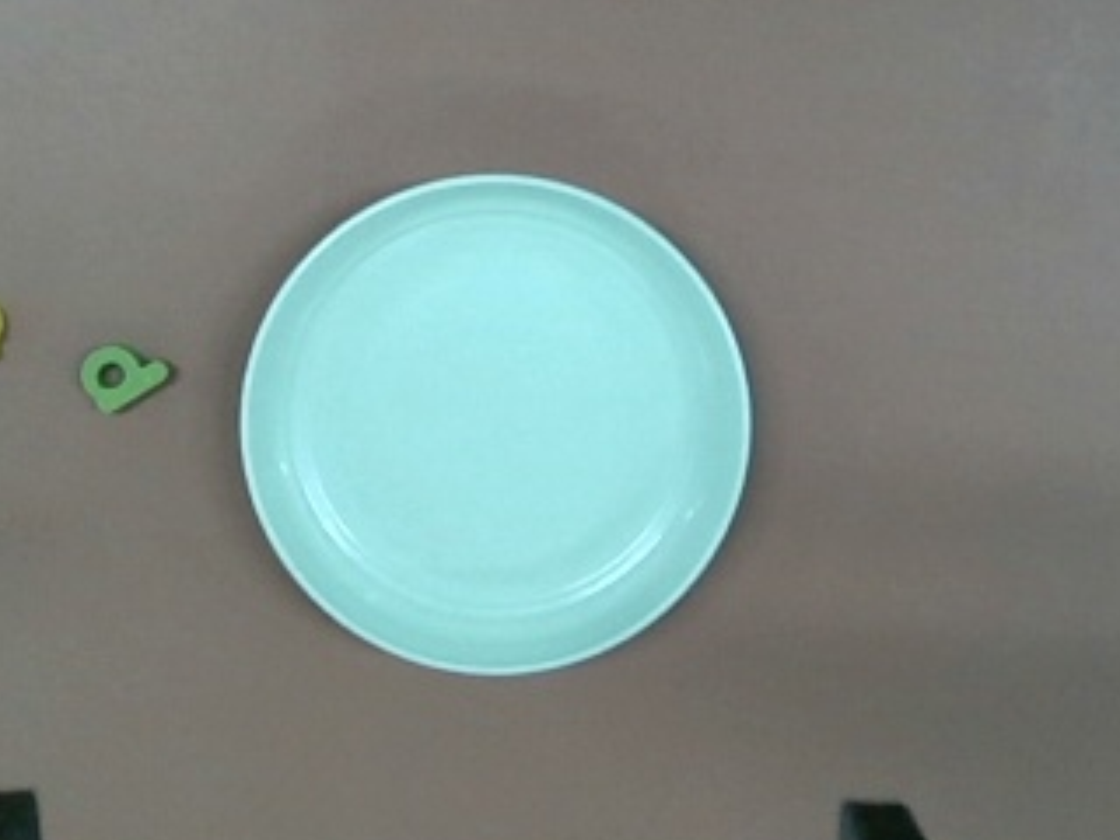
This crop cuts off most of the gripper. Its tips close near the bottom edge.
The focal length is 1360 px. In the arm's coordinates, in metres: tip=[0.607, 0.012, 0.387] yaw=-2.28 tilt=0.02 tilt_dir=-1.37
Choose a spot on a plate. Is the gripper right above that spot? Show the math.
Plate: at (498, 386)
Going straight down, the gripper lands at: (495, 388)
Gap right in the picture ≈ 0.002 m
Gap up in the picture ≈ 0.001 m
Picture right, in the arm's axes = (cos(yaw), sin(yaw)) = (cos(-2.28), sin(-2.28)) = (-0.651, -0.759)
Picture up, in the arm's axes = (-sin(yaw), cos(yaw)) = (0.759, -0.651)
Move = gap right × picture right + gap up × picture up = 0.002 × (-0.651, -0.759) + 0.001 × (0.759, -0.651) = (-0.001, -0.002) m
New position = tip + move = (0.607, 0.012) + (-0.001, -0.002) = (0.606, 0.010) m
Length of the move = √((-0.001)² + (-0.002)²) = 0.002 m
Lined up (within 0.02 m)? 0.002 < 0.02, so yes
